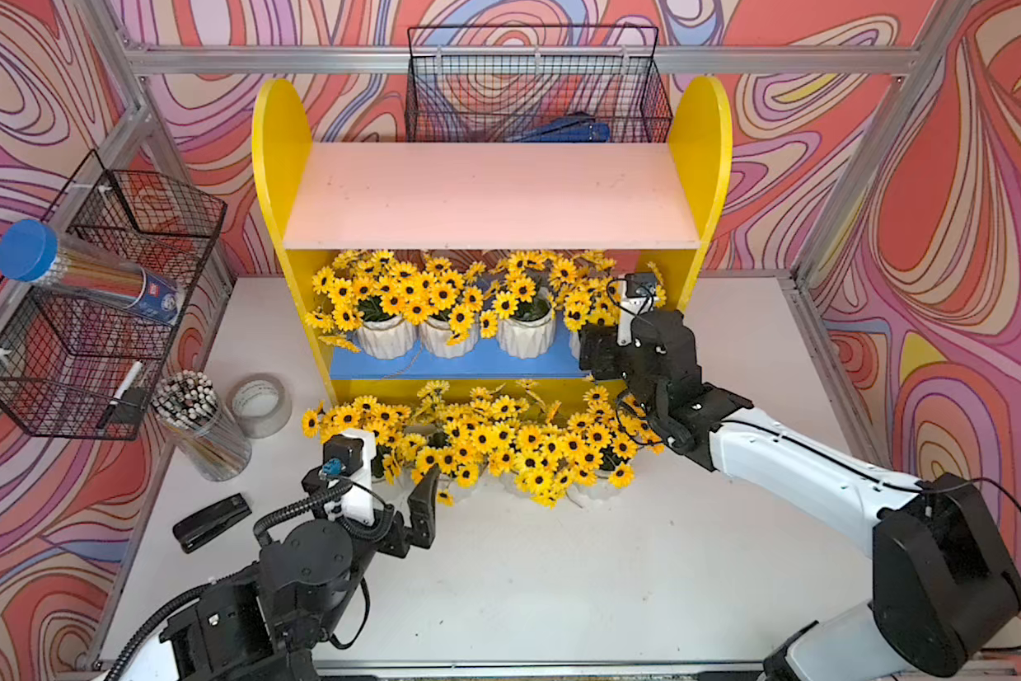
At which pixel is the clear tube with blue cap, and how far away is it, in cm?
(159, 296), 77.0 cm
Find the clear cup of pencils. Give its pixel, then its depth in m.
(185, 403), 0.815 m
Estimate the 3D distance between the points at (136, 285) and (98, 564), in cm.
41.3
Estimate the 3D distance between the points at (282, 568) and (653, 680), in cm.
55.0
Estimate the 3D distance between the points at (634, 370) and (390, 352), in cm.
38.3
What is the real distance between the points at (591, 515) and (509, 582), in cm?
16.4
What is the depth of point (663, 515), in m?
0.922
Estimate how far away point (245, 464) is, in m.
0.954
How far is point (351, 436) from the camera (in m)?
0.579
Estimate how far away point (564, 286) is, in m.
0.844
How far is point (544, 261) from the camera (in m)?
0.829
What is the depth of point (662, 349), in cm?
63.8
